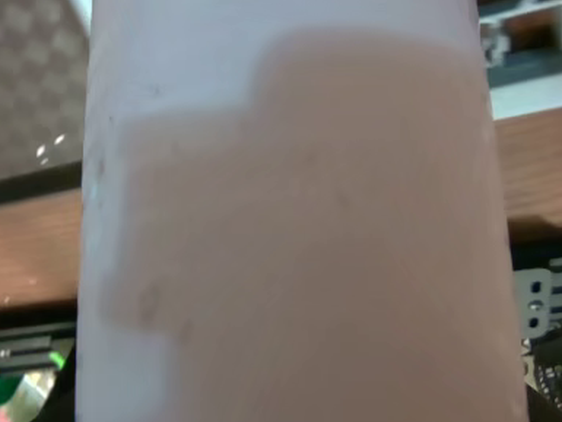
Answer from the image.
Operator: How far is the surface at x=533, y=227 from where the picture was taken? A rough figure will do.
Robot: about 300 millimetres
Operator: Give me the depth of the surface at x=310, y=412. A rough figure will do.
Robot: about 52 millimetres
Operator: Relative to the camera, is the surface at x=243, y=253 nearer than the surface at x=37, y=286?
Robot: yes
